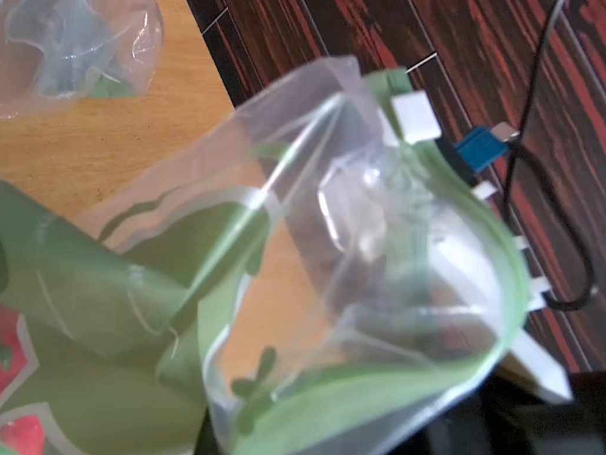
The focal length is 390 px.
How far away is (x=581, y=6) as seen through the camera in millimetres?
450

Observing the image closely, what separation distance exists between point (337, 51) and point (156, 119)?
26.5 centimetres

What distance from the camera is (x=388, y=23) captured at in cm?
51.3

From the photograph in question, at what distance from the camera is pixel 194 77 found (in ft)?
1.69

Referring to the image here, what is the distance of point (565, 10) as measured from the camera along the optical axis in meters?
0.46

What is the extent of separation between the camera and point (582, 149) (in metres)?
0.48

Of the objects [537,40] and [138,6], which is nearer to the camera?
[138,6]

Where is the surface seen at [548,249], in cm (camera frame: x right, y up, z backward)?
(26.8, -2.0, -52.0)

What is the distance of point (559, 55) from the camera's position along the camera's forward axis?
18.37 inches

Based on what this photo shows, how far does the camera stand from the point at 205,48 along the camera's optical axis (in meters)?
0.56

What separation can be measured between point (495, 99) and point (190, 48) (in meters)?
0.39

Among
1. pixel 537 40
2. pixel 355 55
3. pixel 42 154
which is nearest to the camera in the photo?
pixel 42 154

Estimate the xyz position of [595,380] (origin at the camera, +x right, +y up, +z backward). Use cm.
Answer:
(8.7, -4.3, -14.8)

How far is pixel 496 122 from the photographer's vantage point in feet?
1.65

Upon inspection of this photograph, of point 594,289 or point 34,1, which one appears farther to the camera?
point 594,289

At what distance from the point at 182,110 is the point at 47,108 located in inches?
7.30

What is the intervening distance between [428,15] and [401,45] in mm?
40

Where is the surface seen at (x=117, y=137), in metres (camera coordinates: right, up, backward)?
(-0.191, 0.086, -0.371)

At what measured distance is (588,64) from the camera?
0.46 meters

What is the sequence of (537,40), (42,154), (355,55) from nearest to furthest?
(42,154) → (537,40) → (355,55)

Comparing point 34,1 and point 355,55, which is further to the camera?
point 355,55

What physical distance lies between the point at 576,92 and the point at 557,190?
98mm

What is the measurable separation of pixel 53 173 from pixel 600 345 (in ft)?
1.98
